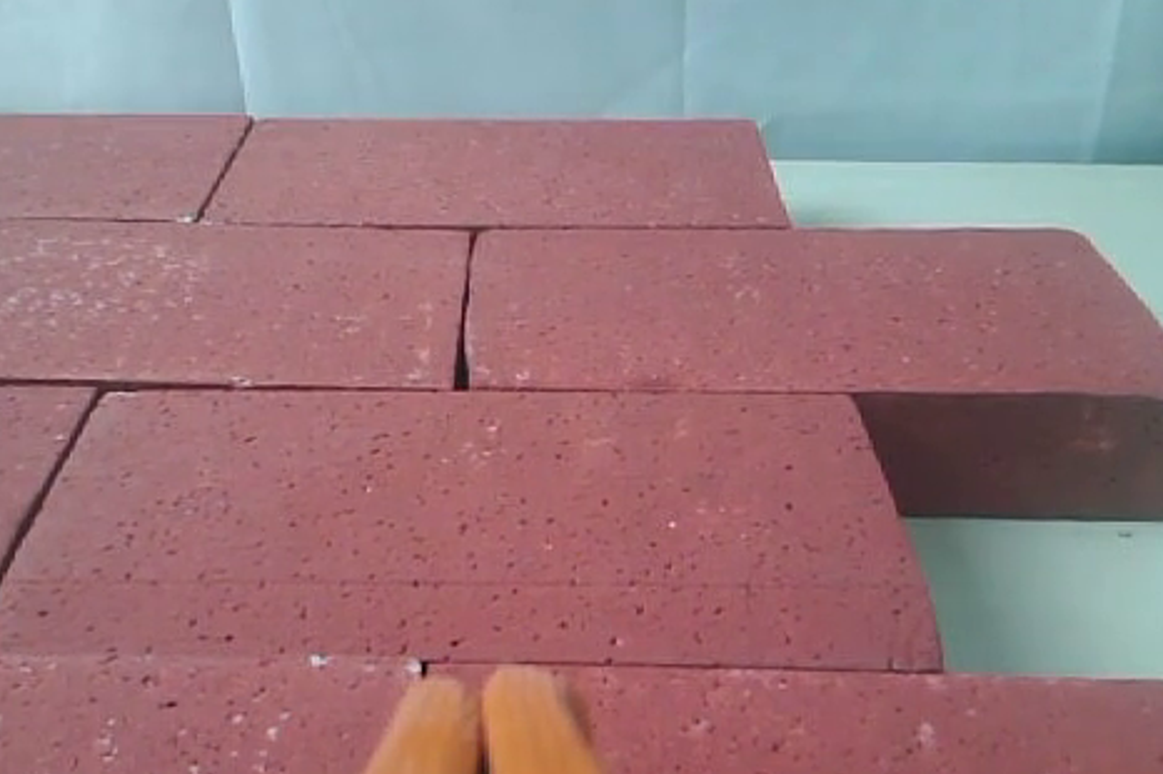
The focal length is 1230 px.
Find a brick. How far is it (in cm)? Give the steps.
Pixel: (450, 520)
Opposite edges: (41, 518), (904, 535)
Size in pixels = √((904 - 41)² + (535 - 518)²) = 863 px
Actual size ≈ 23.4 cm
Depth = focal length · actual size / size in pixels = 1230 · 23.4 / 863 = 33.4 cm
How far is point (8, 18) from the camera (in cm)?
68.8
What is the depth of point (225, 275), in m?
0.45
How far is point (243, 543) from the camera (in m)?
0.33
